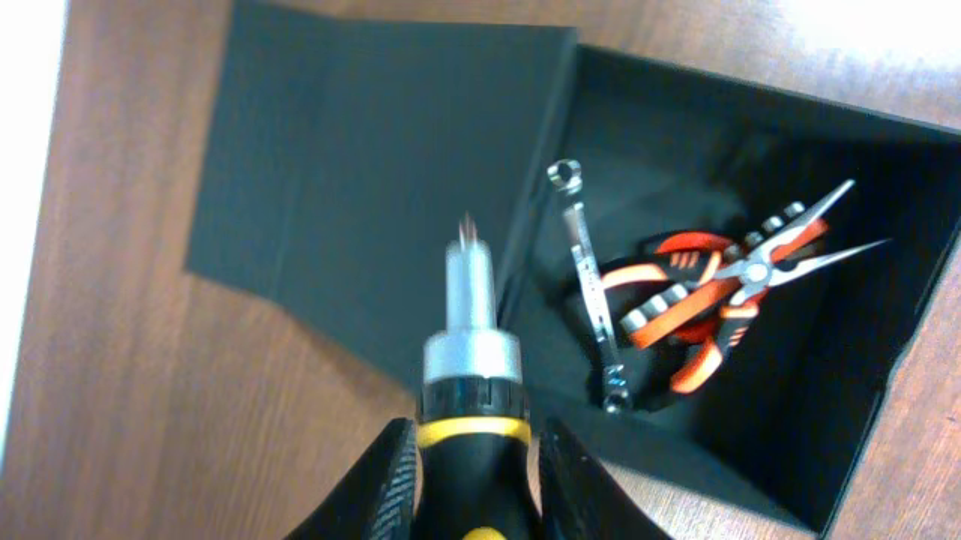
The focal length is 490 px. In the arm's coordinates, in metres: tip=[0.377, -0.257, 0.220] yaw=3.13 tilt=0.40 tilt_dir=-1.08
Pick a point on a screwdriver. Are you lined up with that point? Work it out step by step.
Screwdriver: pixel (478, 507)
Spot straight below the gripper: (476, 443)
Offset right in the image ≈ 0.003 m
Offset up in the image ≈ -0.004 m
Image right, in the arm's axes = (cos(yaw), sin(yaw)) = (cos(3.13), sin(3.13)) = (-1.000, 0.012)
Image up, in the arm's axes = (-sin(yaw), cos(yaw)) = (-0.012, -1.000)
Move = offset right × image right + offset up × image up = 0.003 × (-1.000, 0.012) + (-0.004) × (-0.012, -1.000) = (-0.003, 0.004) m
New position = tip + move = (0.377, -0.257) + (-0.003, 0.004) = (0.374, -0.253) m
Length of the move = √((-0.003)² + 0.004²) = 0.005 m
Lined up (within 0.02 m)? 0.005 < 0.02, so yes
